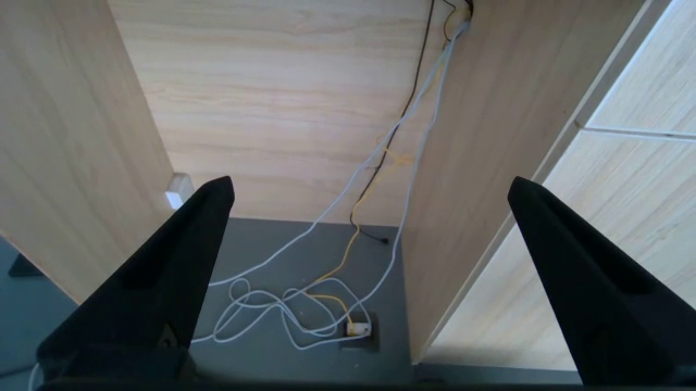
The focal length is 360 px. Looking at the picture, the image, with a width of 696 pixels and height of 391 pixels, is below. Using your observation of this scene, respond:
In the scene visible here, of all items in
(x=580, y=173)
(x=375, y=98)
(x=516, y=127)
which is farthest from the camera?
(x=375, y=98)

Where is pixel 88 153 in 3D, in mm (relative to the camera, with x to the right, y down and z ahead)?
(-504, -104, 692)

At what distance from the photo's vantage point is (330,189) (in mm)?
1078

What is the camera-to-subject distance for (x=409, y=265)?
104.3cm

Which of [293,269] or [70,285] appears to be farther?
[293,269]

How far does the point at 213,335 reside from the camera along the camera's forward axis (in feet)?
3.181

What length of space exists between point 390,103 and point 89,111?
618 mm

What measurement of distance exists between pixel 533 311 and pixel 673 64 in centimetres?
47.1

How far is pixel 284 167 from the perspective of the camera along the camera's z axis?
3.341ft

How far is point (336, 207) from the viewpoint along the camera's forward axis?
113.6 cm

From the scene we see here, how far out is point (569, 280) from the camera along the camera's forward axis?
0.094 meters

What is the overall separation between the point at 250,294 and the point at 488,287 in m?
0.679

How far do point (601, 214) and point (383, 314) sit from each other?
0.680 metres

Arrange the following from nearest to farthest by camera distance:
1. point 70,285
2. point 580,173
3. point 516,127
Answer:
1. point 580,173
2. point 516,127
3. point 70,285

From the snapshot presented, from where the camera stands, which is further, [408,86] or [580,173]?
[408,86]

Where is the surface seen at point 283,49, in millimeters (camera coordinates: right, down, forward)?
(-144, -334, 765)

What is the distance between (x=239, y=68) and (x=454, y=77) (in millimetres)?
462

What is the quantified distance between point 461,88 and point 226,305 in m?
0.817

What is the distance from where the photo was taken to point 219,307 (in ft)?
3.319

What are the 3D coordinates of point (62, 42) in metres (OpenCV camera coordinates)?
(-0.494, -0.282, 0.615)

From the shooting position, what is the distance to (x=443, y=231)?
0.768 m

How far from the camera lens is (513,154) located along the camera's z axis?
495 mm

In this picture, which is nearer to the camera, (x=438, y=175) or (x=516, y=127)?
(x=516, y=127)
